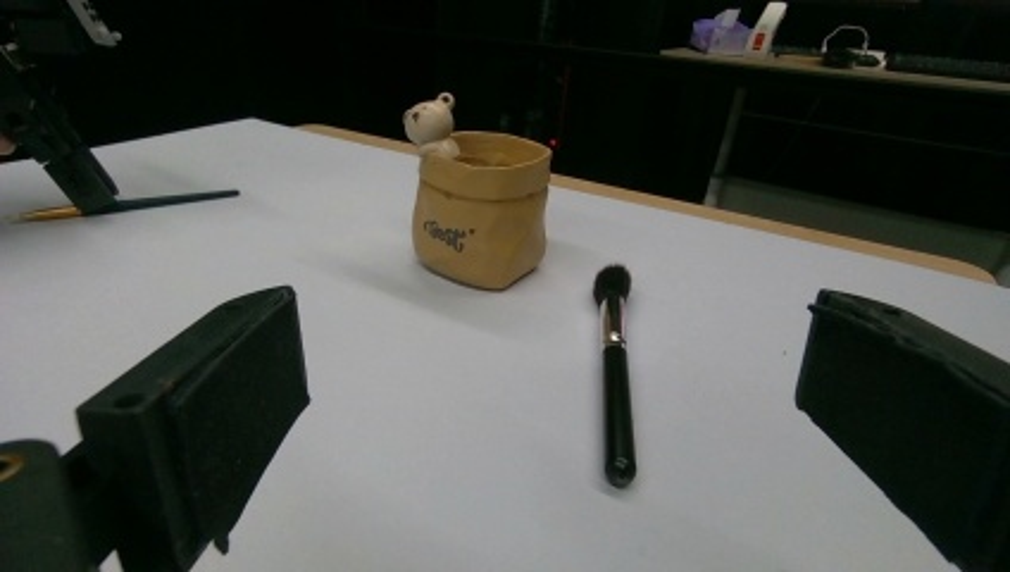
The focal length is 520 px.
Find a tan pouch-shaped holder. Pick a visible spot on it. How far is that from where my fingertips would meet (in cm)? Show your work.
Where the fingertips would meet: at (545, 316), depth ~ 11.2 cm
Tan pouch-shaped holder: at (482, 189), depth ~ 28.0 cm
Ahead = object depth - fingertip depth = 28.0 - 11.2 = 16.8 cm
Right of the fingertips ~ -2.1 cm
Down from the fingertips ~ -5.9 cm
Distance = sqrt(ahead**2 + right**2 + down**2) = sqrt(16.8**2 + (-2.1)**2 + (-5.9)**2) = 17.9 cm
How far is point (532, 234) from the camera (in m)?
0.309
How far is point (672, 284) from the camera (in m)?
0.329
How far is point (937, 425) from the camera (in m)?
0.067
